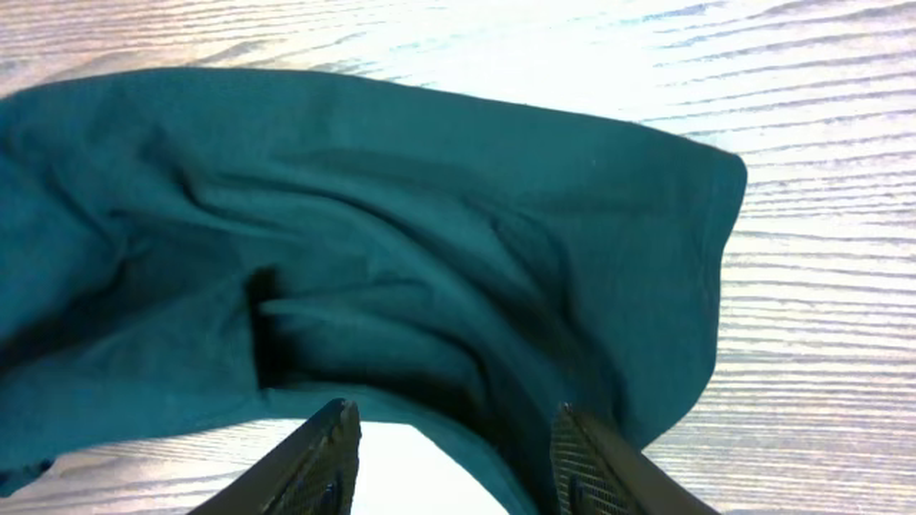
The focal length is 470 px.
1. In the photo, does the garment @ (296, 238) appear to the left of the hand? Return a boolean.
true
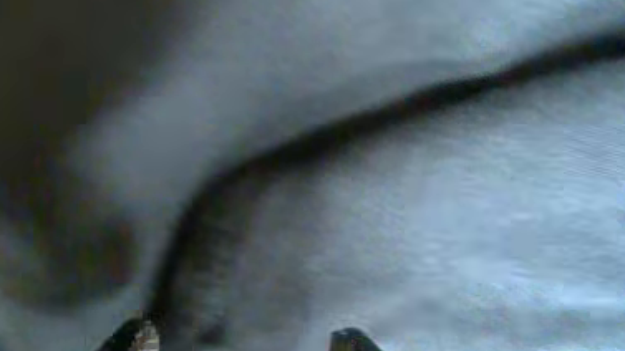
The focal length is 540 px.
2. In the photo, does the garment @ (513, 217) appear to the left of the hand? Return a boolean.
false
